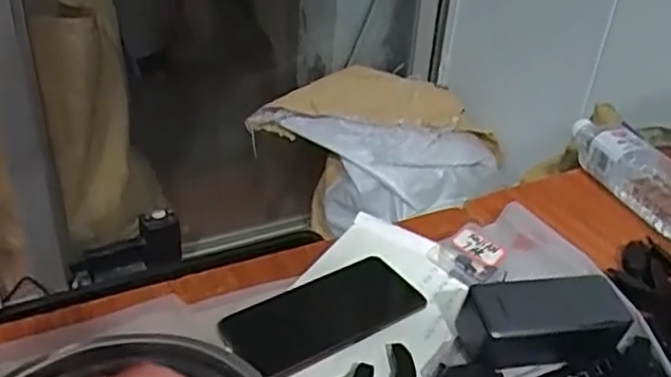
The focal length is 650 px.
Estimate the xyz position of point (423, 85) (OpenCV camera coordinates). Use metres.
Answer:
(0.167, -0.195, 1.212)

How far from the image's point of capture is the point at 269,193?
1.50 m

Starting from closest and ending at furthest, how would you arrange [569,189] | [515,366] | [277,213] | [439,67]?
1. [515,366]
2. [569,189]
3. [439,67]
4. [277,213]

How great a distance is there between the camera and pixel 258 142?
52.03 inches

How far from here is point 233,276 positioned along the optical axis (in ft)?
1.94

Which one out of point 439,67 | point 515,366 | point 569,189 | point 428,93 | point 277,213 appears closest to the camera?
point 515,366

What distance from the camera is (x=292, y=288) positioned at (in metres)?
0.58

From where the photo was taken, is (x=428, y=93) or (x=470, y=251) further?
(x=428, y=93)

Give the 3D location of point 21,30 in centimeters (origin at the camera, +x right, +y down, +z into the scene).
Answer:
(-53.1, -26.8, 109.7)

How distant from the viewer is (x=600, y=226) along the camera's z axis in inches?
28.18

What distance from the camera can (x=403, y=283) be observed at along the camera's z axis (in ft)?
1.91

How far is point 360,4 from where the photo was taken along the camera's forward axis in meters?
1.32

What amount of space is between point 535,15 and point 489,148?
0.43 m

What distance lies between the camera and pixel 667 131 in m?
0.97

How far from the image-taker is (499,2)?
4.531 ft

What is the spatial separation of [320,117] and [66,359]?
2.655 feet

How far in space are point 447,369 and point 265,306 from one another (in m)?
0.16

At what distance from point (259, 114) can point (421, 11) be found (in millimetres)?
379

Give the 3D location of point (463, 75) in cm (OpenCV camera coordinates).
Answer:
(28.7, -25.4, 144.6)

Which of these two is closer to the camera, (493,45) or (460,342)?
(460,342)

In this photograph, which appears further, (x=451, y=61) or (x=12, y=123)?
(x=451, y=61)

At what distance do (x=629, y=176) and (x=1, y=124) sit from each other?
1088 millimetres

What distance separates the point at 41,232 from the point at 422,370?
1055mm
